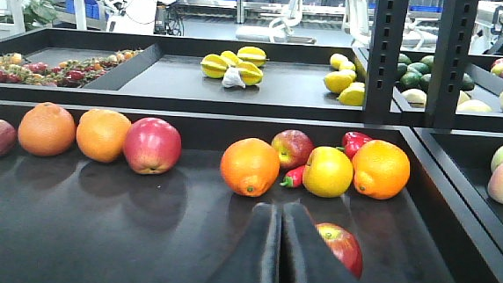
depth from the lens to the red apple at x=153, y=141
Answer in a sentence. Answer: Measured from the camera, the red apple at x=153, y=141 is 0.724 m away.
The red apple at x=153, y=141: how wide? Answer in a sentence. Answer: The red apple at x=153, y=141 has a width of 0.093 m.
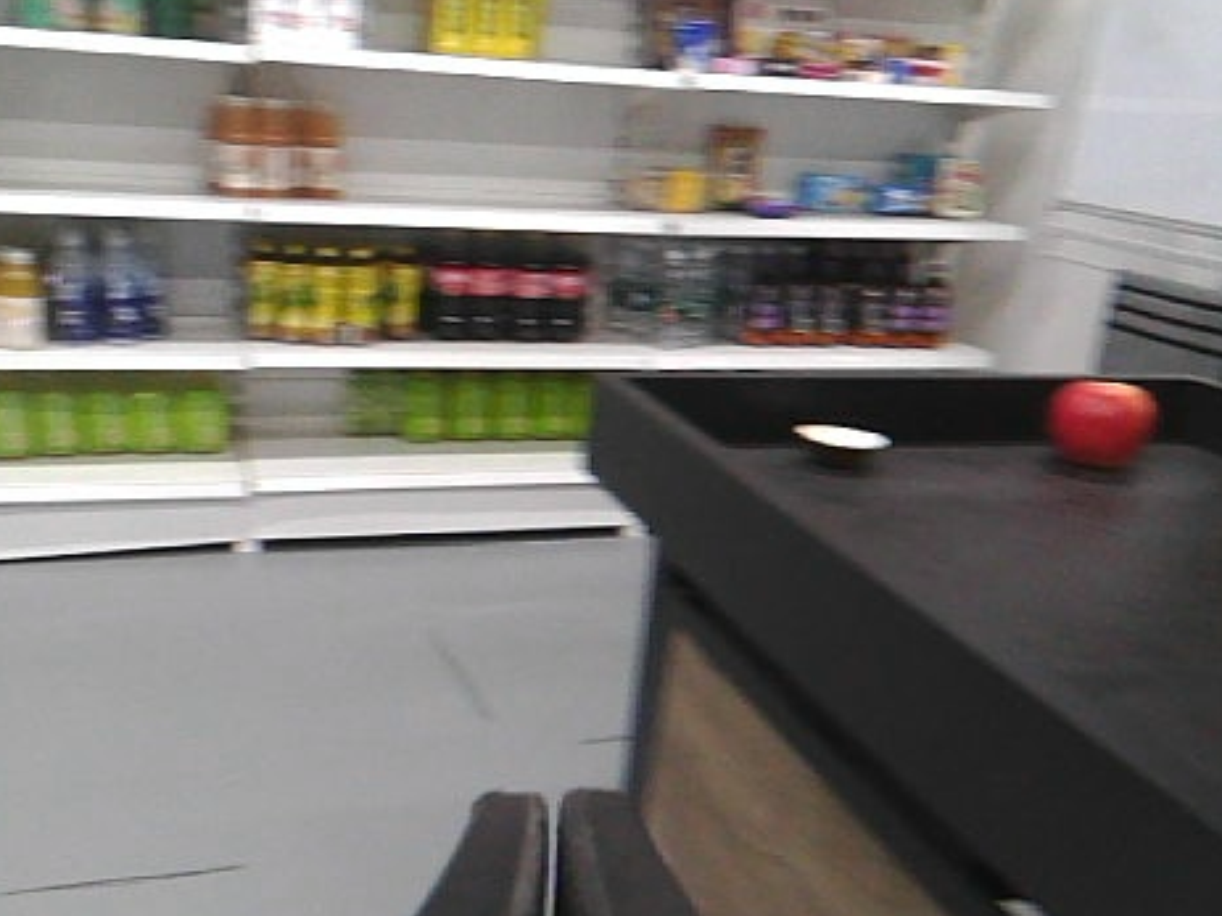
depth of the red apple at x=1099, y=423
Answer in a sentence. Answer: Measured from the camera, the red apple at x=1099, y=423 is 1.296 m away.
